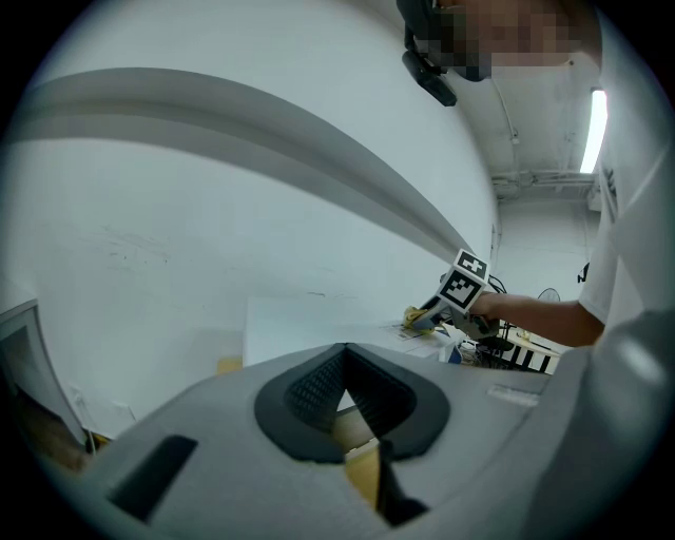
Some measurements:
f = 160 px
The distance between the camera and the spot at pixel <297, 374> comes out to 2.7 inches.
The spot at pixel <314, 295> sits 22.7 inches from the camera.
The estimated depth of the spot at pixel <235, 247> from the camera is 16.5 inches.
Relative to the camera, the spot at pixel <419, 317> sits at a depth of 12.5 inches.
